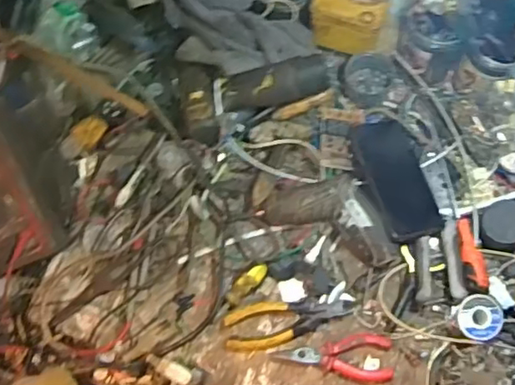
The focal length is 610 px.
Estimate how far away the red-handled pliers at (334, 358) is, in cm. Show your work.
Opposite edges: (274, 355), (391, 347)
Actual size parallel to the image plane ≈ 14.3 cm
Apparent size = √((391 − 274)² + (355 − 347)²) = 117 px
Distance from the camera = focal length × actual size ÷ apparent size = 610 × 14.3 ÷ 117 = 74.6 cm
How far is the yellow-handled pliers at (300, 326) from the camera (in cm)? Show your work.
Opposite edges: (222, 322), (349, 312)
Actual size parallel to the image plane ≈ 15.5 cm
Apparent size = √((349 − 222)² + (322 − 312)²) = 127 px
Distance from the camera = focal length × actual size ÷ apparent size = 610 × 15.5 ÷ 127 = 74.4 cm
